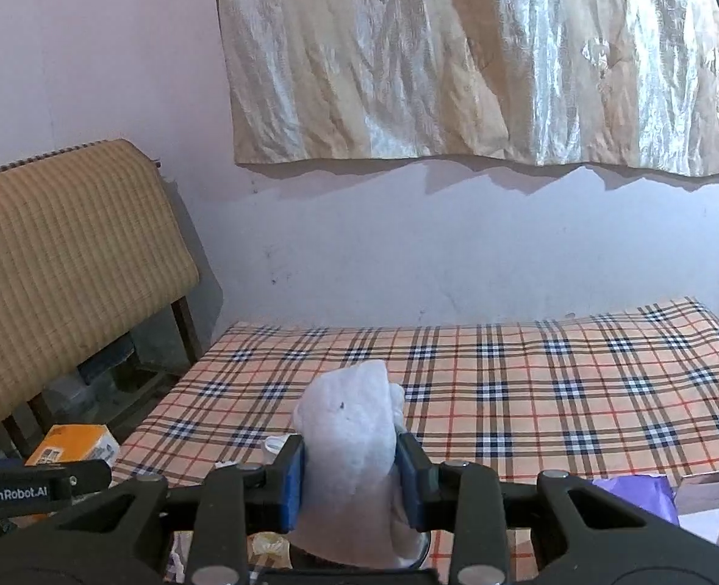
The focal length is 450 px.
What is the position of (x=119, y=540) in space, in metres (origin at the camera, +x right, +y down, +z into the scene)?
(-0.039, 0.039, 0.058)

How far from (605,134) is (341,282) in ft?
2.576

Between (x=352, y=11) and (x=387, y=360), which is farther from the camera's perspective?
(x=352, y=11)

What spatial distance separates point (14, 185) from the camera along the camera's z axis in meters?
0.749

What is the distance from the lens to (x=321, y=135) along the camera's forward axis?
104.5 centimetres

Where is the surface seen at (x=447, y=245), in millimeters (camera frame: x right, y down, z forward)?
(219, -120, 1126)

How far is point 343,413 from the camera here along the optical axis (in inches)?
5.06

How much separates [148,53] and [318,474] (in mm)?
1379

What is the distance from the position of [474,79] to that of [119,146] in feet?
2.915

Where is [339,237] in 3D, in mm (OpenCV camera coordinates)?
(-52, -145, 1190)

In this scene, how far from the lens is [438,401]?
549mm

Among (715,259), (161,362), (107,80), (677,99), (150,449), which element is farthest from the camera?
(161,362)

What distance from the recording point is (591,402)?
49.1 centimetres

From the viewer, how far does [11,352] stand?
68.6 centimetres

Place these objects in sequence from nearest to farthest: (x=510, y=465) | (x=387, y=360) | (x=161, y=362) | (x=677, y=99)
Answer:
(x=510, y=465)
(x=387, y=360)
(x=677, y=99)
(x=161, y=362)

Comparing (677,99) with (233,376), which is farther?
(677,99)

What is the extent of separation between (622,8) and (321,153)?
2.728 ft

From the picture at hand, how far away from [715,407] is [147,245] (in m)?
1.141

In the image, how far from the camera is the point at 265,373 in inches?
26.47

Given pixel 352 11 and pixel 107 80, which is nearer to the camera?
pixel 352 11

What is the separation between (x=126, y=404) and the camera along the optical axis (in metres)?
1.248

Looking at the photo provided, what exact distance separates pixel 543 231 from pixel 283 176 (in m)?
0.672

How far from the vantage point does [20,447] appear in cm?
101.1
